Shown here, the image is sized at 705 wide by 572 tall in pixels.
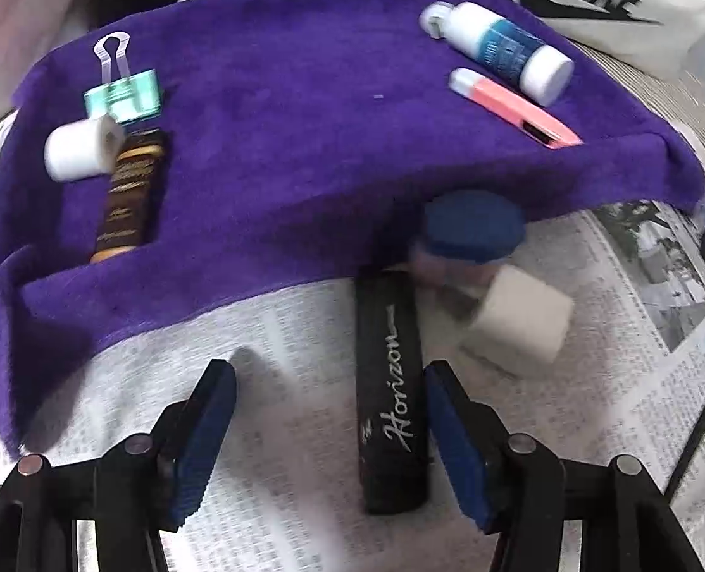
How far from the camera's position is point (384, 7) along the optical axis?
0.226m

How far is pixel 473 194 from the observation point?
0.115 metres

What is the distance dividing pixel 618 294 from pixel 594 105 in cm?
11.8

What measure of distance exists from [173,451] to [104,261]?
62mm

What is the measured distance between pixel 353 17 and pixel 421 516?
0.935 ft

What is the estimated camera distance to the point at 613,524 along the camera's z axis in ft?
0.175

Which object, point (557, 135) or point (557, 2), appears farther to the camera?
point (557, 2)

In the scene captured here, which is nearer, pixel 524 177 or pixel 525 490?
pixel 525 490

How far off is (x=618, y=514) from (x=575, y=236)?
0.132 meters

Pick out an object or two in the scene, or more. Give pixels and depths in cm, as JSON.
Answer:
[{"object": "dark gold-lettered tube", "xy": [130, 195], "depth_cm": 13.7}, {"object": "purple towel", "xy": [309, 146], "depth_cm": 16.5}, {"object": "green binder clip", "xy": [124, 98], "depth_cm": 16.4}, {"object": "newspaper", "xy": [270, 461], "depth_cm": 11.1}, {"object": "white-and-blue bottle", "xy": [500, 47], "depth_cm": 17.9}, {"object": "flat black case", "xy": [392, 398], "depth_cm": 11.0}]

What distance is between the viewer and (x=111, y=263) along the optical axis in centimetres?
9.8

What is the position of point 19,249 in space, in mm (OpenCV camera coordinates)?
(-128, -13, 109)

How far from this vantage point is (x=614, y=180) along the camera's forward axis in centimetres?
14.7

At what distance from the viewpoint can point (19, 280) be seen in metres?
0.095

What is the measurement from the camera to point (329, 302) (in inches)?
5.37

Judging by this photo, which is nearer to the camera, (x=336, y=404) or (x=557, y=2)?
(x=336, y=404)

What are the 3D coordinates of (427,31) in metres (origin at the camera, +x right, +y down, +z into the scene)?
(0.054, -0.171, 0.219)

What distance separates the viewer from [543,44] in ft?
0.550
